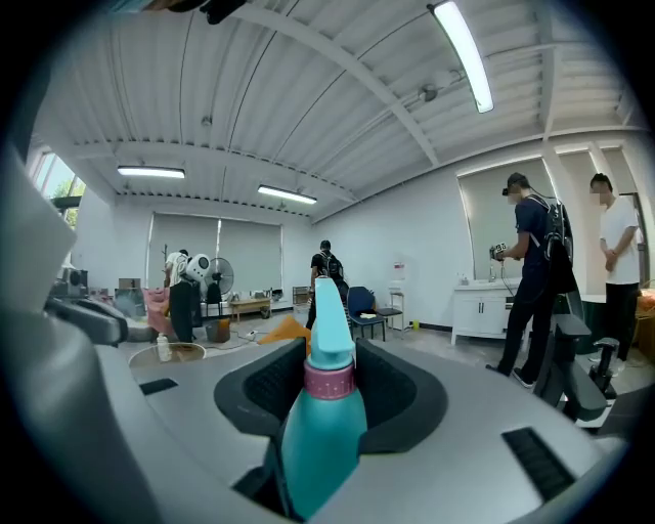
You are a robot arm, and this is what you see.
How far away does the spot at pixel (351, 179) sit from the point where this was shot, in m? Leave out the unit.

2.926

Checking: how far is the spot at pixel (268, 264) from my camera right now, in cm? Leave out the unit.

414.2

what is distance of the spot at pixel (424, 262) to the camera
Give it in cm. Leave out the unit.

243.5

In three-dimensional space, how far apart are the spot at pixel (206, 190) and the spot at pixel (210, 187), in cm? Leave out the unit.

20.1

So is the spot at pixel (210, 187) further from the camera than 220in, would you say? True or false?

False

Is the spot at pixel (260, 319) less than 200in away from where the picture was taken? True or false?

True

